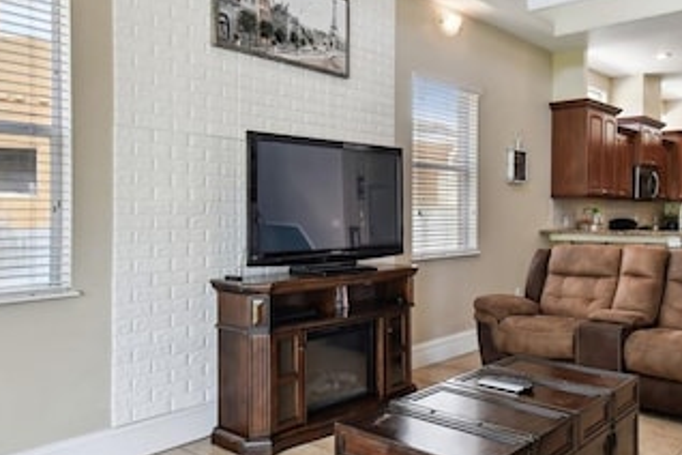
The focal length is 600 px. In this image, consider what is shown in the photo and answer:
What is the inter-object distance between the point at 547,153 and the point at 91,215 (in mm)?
4625

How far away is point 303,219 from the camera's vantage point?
362 cm

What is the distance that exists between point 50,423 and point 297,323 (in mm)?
1214

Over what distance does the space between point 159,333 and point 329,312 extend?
91 centimetres

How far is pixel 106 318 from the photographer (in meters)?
3.26

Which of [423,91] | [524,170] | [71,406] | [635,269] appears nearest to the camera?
[71,406]

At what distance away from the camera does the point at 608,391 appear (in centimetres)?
222

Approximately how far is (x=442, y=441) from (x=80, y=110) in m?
2.36

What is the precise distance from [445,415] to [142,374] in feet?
6.19

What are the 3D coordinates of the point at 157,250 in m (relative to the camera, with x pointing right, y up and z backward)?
(-0.94, -0.12, -3.42)

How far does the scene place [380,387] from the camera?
383 cm

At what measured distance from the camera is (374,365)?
386 cm

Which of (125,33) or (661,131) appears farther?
(661,131)

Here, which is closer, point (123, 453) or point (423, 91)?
point (123, 453)

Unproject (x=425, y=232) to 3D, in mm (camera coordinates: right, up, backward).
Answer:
(735, -46, -4941)

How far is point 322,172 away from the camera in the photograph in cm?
371

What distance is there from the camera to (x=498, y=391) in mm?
2353

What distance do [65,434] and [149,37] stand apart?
2022 millimetres

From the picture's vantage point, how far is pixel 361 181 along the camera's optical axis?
3922mm

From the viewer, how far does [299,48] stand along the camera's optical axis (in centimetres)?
399

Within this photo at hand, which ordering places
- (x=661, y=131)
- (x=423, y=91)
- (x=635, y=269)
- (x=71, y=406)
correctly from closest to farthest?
(x=71, y=406)
(x=635, y=269)
(x=423, y=91)
(x=661, y=131)

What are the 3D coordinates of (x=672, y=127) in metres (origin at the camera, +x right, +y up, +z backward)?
(5.39, 1.63, -8.89)
